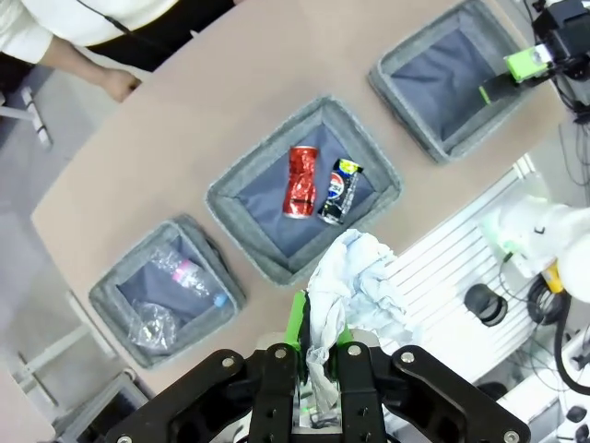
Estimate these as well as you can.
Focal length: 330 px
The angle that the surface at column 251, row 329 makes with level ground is 0°.
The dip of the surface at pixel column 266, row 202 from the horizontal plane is 1°.
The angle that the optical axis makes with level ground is 81°.
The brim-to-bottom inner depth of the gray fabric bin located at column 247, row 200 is 67mm.
